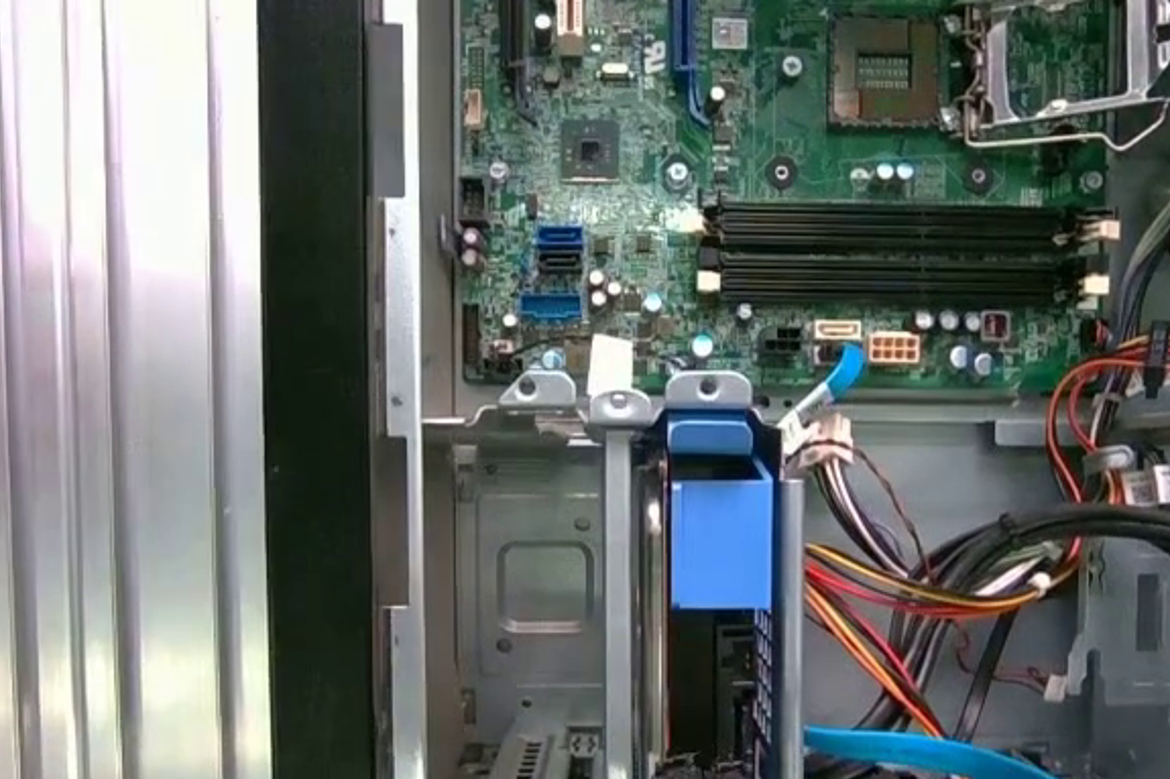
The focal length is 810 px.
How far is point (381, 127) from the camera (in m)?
0.15
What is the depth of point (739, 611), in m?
0.17
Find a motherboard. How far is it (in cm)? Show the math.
Position in the image: (725, 184)
Opposite edges: (459, 194), (1104, 198)
Apparent size = sqrt((1104 - 459)**2 + (198 - 194)**2) = 645 px
Actual size ~ 24.3 cm
Distance = focal length * actual size / apparent size = 810 * 24.3 / 645 = 30.5 cm
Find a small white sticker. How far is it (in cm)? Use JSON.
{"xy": [731, 31], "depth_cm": 29.9}
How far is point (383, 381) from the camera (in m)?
0.15
